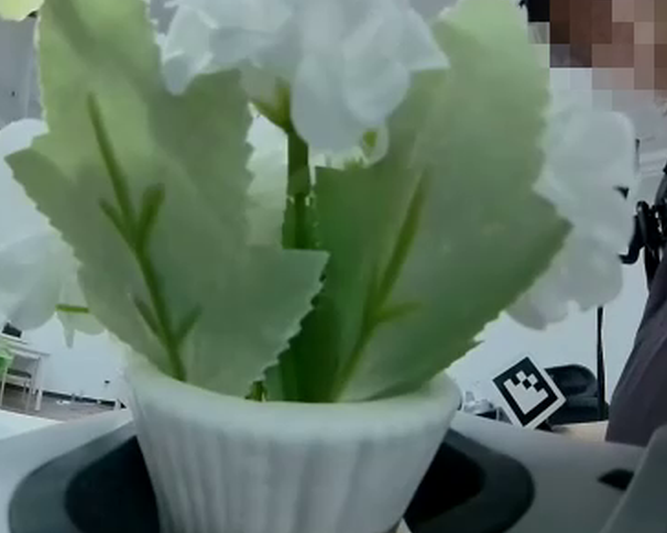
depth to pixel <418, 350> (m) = 0.08
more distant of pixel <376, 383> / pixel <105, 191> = pixel <376, 383>
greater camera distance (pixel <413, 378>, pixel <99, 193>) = pixel <413, 378>
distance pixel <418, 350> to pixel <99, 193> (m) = 0.10
